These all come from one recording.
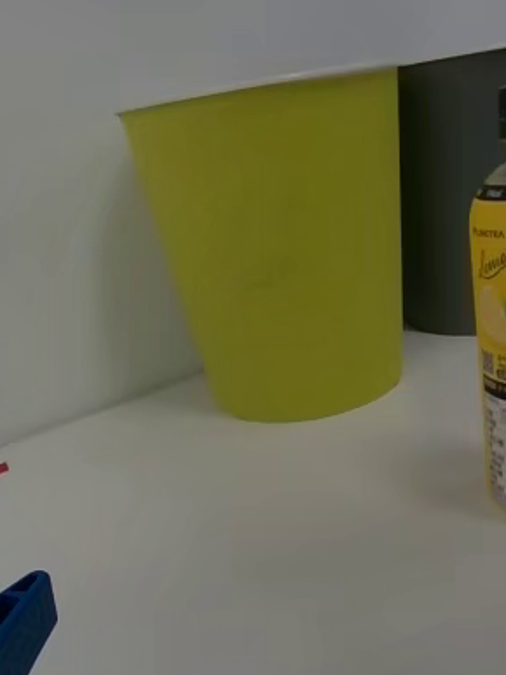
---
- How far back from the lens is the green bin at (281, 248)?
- Close to 45.4 cm.
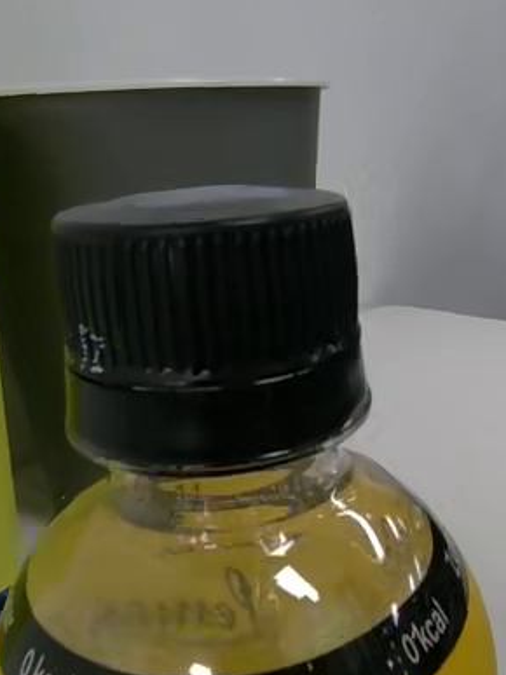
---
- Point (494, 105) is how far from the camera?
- Looks like 95.5 cm.
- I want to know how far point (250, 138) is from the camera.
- Around 31.4 cm.
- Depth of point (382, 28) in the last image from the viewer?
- Estimated at 72.3 cm.
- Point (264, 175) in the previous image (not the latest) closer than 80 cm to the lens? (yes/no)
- yes
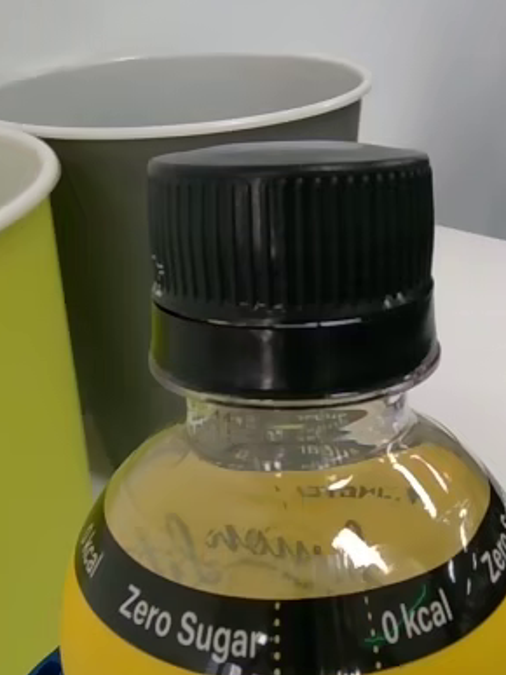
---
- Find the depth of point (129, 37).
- I'd say 46.9 cm.
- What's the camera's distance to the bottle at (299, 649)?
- I'd estimate 7.7 cm.
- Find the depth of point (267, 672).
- Approximately 7.7 cm.
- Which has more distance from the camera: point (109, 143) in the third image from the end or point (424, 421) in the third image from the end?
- Point (109, 143) in the third image from the end lies farther out.
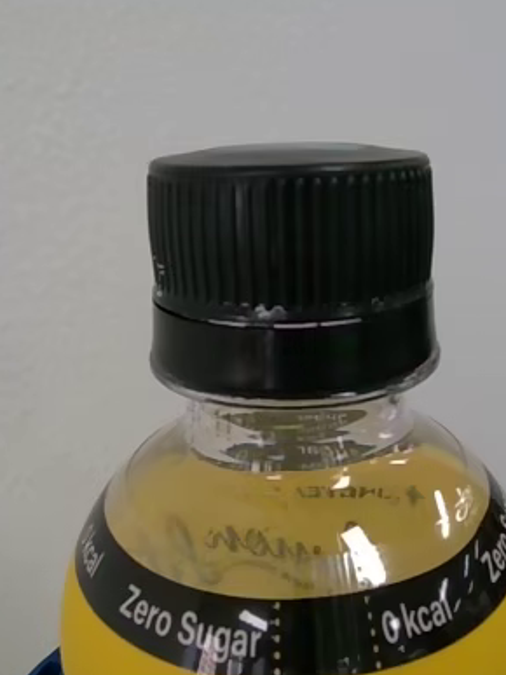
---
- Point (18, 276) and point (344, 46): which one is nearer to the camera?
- Closer: point (18, 276)
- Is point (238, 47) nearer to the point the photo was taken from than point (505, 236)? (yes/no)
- yes
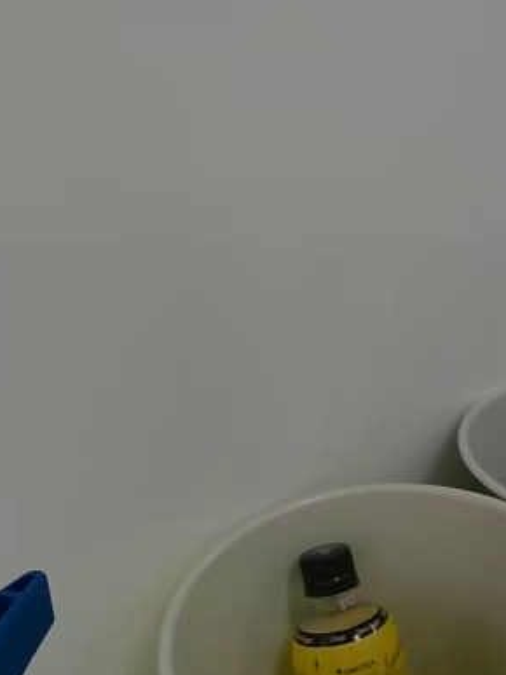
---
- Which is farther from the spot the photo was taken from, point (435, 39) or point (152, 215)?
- Point (435, 39) sits farther back.
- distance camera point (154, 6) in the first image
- Somewhere near 56.0 cm.
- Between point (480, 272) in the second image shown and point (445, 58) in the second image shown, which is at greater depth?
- Point (480, 272) in the second image shown, I'd say.
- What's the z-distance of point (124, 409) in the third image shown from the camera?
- Approximately 40.4 cm.
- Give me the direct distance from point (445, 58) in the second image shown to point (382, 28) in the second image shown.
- Looks like 14.6 cm.
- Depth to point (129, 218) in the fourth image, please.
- It's 20.8 cm away.
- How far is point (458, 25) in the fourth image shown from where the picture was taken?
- Maybe 27.7 cm.
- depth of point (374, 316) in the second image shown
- Roughly 76.0 cm.
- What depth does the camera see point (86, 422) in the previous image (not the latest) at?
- The depth is 20.8 cm.
